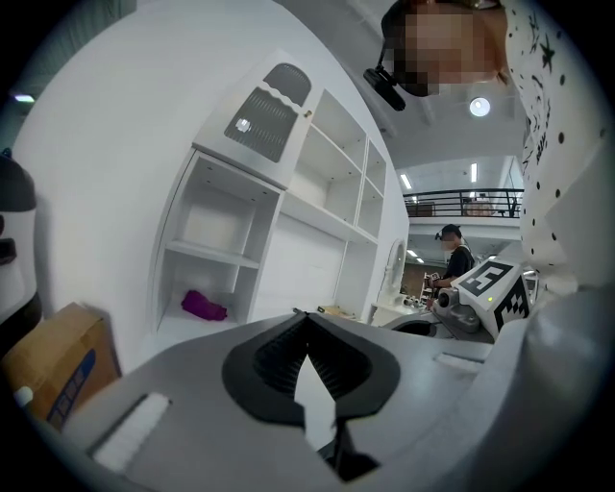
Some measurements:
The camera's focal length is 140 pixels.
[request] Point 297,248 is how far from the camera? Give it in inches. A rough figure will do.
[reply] It's about 30 in away.
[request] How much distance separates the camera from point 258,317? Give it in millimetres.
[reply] Roughly 569 mm.
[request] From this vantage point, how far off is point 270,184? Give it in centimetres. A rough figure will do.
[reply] Close to 41 cm.
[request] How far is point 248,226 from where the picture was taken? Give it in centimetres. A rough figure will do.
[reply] Maybe 60 cm.
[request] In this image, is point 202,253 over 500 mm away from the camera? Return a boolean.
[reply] false
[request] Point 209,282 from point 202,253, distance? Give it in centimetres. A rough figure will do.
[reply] I'd say 27 cm.
